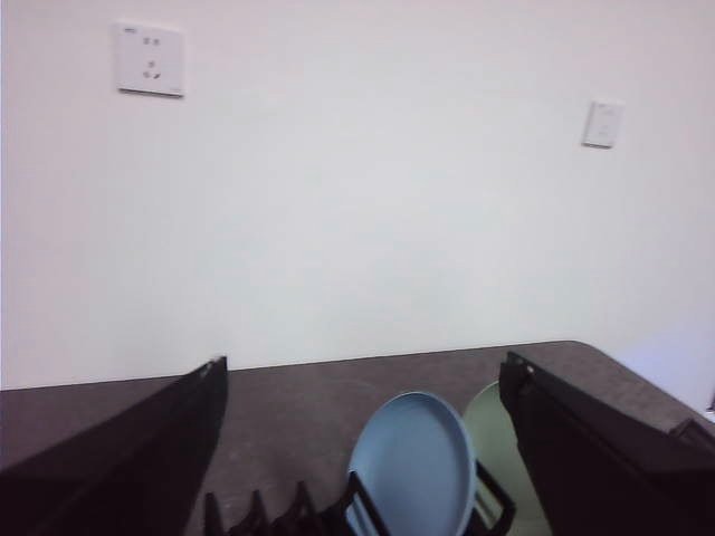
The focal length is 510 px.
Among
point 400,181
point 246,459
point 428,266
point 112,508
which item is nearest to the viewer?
point 112,508

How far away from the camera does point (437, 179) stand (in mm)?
948

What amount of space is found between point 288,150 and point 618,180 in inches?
28.23

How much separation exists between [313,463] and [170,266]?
387 millimetres

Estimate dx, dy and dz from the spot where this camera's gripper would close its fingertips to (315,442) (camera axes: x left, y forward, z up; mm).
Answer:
(77, 643, -239)

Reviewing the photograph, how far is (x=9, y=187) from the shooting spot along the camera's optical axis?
710mm

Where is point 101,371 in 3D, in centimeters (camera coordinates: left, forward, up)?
(43.8, 84.4, -17.0)

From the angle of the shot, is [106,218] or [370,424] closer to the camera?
[370,424]

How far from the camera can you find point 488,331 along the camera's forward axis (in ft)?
3.689

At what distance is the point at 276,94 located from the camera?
31.35 inches

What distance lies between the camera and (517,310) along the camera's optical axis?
3.713 feet

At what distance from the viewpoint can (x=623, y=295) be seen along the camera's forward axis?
122.0 centimetres

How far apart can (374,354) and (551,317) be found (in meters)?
0.434

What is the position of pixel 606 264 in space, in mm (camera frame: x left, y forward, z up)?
(-549, 1166, 11)

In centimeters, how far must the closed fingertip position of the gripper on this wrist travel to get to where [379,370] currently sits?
88.1

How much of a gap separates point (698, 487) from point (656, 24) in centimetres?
118.5

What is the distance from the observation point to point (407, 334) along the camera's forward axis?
1053 millimetres

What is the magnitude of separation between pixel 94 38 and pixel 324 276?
502 millimetres

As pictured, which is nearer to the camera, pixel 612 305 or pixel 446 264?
pixel 446 264

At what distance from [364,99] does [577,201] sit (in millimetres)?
522

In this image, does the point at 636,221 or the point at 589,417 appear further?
the point at 636,221

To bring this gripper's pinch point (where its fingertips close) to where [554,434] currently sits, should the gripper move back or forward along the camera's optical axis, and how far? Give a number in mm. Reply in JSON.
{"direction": "back", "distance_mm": 30}

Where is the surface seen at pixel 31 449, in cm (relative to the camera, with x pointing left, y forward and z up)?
(44.9, 68.3, -24.3)

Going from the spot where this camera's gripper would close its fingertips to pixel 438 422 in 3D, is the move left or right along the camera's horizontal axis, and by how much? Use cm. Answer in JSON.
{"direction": "right", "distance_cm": 8.6}

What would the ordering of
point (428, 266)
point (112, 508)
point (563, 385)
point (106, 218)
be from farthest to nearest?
point (428, 266)
point (106, 218)
point (563, 385)
point (112, 508)

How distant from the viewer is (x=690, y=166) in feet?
3.780

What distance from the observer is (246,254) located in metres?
0.867
